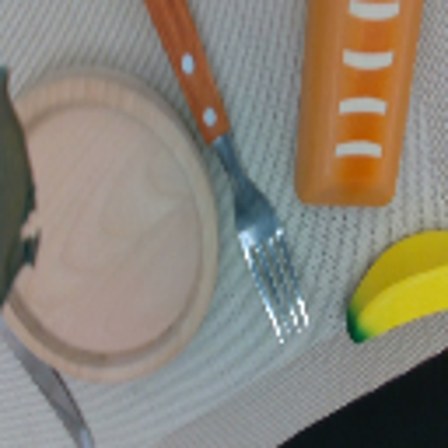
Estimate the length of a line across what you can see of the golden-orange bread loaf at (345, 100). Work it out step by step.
True size ~ 4.8 cm
Edges: (301, 97), (409, 105)
Size in the image = sqrt((409 - 301)**2 + (105 - 97)**2) = 108 px
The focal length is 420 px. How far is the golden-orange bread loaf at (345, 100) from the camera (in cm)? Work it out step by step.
Depth = focal length * true size / size in the image = 420 * 4.8 / 108 = 18.7 cm
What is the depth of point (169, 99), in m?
0.22
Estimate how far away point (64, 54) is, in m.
0.21
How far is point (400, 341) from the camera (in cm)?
26.0
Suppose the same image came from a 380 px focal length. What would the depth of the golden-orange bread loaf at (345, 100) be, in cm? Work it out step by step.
Depth = focal length * true size / size in the image = 380 * 4.8 / 108 = 16.9 cm
